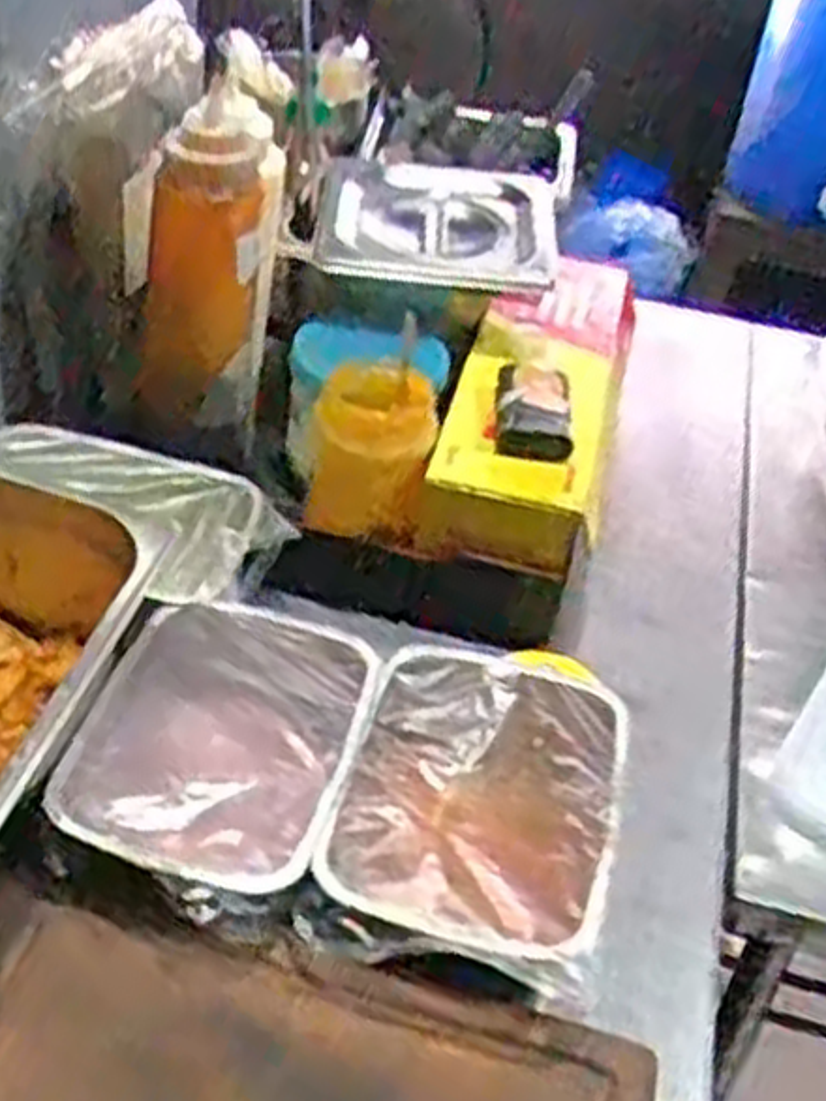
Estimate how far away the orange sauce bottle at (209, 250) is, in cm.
85.1
